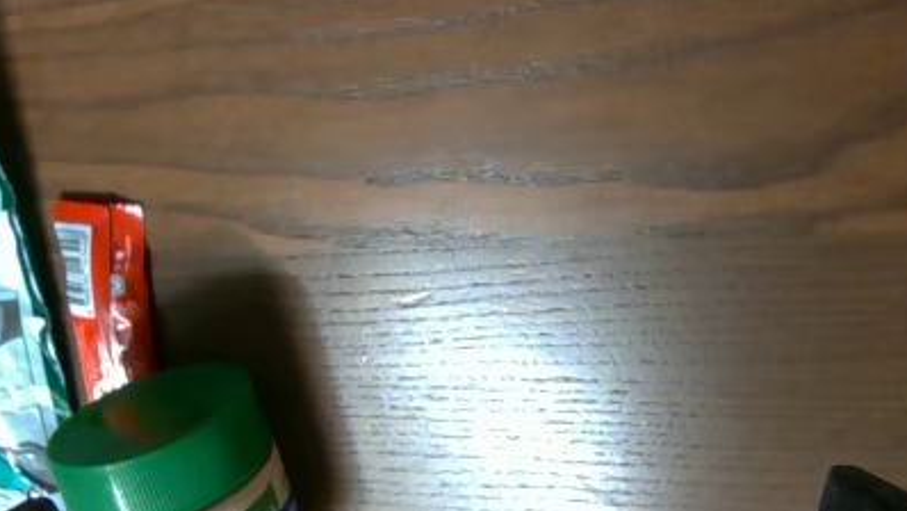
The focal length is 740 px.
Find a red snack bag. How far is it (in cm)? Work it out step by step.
Pixel: (99, 224)
Endpoints: (70, 301), (149, 290)
Apparent size = √((149 − 70)² + (301 − 290)²) = 80 px
Real size ≈ 2.9 cm
Distance = focal length × real size ÷ apparent size = 740 × 2.9 ÷ 80 = 26.8 cm
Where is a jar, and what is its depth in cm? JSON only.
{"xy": [165, 455], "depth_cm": 21.1}
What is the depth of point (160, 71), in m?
0.228
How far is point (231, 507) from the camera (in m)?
0.223
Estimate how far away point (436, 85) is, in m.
0.208
